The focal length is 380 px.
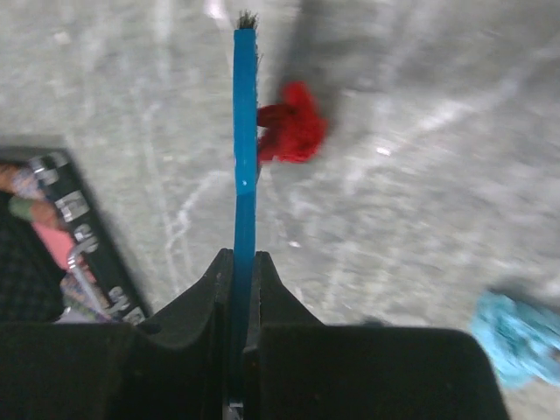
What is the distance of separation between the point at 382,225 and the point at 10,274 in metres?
0.60

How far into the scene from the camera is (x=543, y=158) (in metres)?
0.16

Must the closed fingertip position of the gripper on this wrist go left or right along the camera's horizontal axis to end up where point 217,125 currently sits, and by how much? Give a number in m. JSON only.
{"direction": "left", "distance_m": 0.030}

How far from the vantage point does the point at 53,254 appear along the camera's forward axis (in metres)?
0.57

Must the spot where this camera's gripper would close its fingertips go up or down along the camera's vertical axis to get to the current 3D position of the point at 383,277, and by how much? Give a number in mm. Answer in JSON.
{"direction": "down", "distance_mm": 26}

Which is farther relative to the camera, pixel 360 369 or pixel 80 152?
pixel 80 152

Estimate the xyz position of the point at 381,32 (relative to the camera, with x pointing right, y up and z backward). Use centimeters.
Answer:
(4.5, 7.9, -17.1)

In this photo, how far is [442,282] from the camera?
0.22 meters

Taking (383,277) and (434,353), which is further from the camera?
(383,277)

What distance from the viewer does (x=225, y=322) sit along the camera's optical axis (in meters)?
0.08

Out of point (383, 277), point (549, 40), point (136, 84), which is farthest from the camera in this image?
point (136, 84)

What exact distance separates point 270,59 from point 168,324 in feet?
0.57

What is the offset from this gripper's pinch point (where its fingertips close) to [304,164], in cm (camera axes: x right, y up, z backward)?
(2.8, 4.6, -8.7)

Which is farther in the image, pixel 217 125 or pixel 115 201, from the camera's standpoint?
pixel 115 201

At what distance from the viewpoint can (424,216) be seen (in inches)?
8.18

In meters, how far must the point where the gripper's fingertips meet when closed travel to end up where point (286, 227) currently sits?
0.13

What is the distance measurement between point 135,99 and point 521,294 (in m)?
0.29

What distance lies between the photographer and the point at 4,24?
348 millimetres

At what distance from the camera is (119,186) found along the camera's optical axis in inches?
15.25

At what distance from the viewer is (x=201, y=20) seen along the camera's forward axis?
0.22 m

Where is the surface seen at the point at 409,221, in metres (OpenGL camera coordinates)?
(0.072, -0.007, -0.215)

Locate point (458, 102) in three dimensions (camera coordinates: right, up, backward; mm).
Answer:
(78, 47, -169)

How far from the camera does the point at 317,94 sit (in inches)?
8.08

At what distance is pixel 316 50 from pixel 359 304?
173mm

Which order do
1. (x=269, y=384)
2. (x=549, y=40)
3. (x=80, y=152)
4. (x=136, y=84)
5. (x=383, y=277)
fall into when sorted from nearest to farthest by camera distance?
(x=269, y=384) → (x=549, y=40) → (x=383, y=277) → (x=136, y=84) → (x=80, y=152)

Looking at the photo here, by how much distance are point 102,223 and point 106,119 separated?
16.9 centimetres
